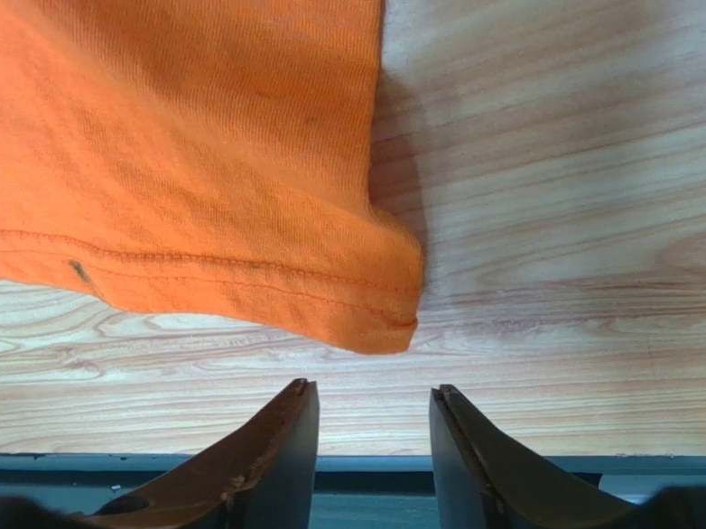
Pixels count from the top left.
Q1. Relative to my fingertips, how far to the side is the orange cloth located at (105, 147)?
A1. Maybe 6.5 centimeters left.

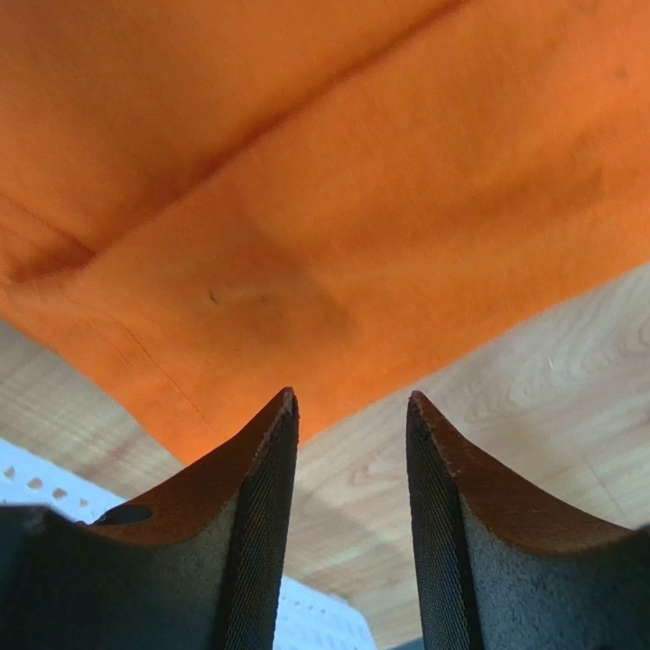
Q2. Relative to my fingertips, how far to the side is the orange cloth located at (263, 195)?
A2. Maybe 2.4 centimeters left.

